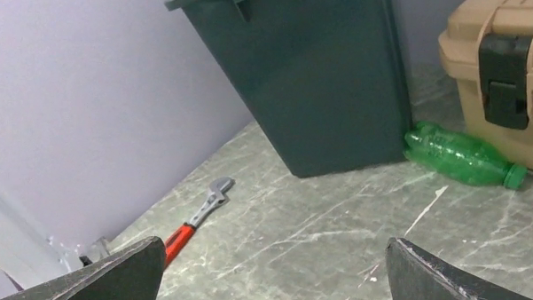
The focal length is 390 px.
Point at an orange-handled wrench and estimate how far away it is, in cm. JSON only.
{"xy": [223, 183], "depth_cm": 74.9}
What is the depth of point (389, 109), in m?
0.533
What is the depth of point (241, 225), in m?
0.661
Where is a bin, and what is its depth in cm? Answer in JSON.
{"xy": [300, 39], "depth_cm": 47.1}
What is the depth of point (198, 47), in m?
0.790
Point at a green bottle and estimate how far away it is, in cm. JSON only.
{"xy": [458, 154], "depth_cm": 51.7}
